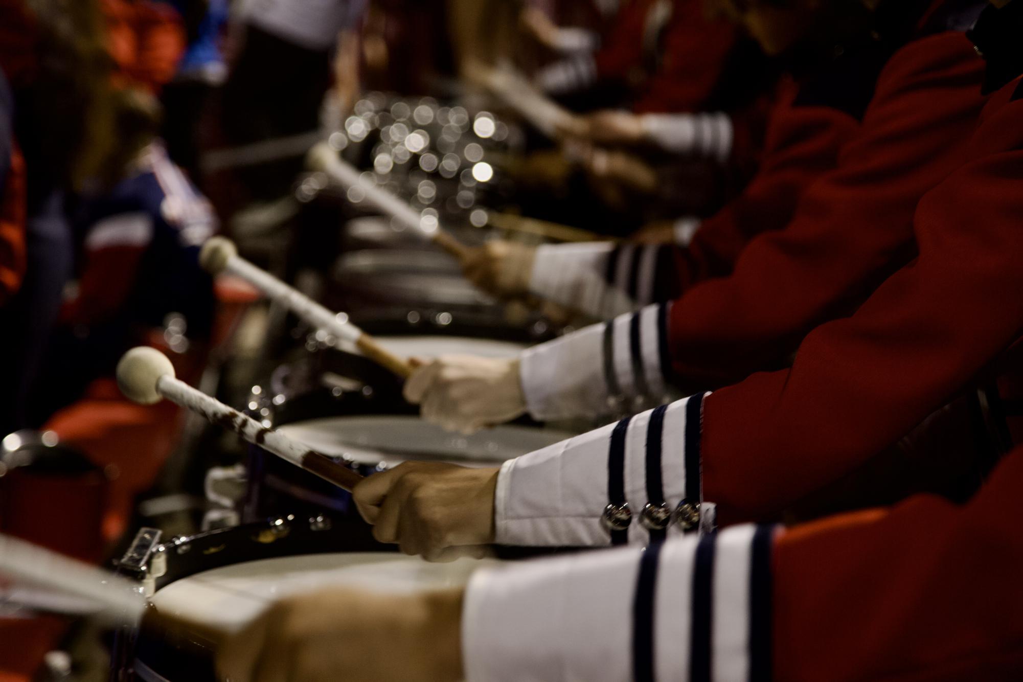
The span of the white uniform sleeve at (x=609, y=484) along its longest direction is 0.5 ft.
